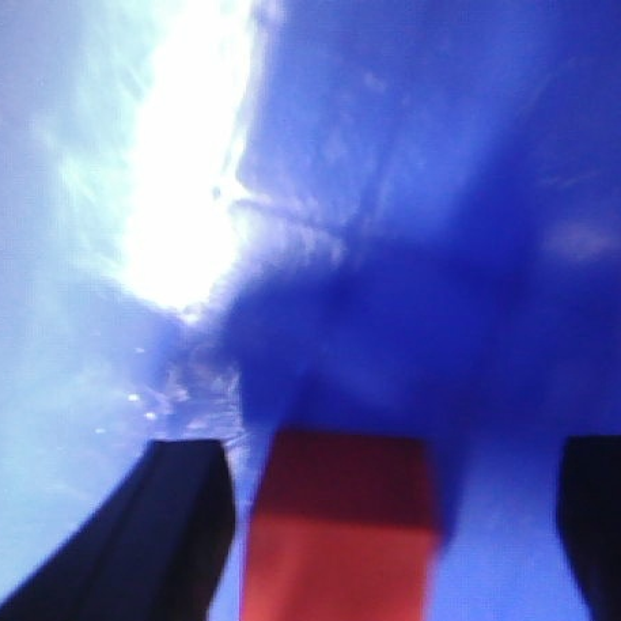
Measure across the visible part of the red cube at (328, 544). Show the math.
Physical size ≈ 3.3 cm
Endpoints: (248, 537), (434, 555)
Apparent size = √((434 - 248)² + (555 - 537)²) = 187 px
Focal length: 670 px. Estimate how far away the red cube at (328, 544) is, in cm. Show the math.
Distance from the camera = focal length × physical size / apparent size = 670 × 3.3 / 187 = 11.8 cm
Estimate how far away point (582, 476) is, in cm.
9.8
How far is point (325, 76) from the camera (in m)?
0.142
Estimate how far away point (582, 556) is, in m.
0.098
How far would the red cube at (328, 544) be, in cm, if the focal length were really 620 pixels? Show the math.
Distance from the camera = focal length × physical size / apparent size = 620 × 3.3 / 187 = 10.9 cm
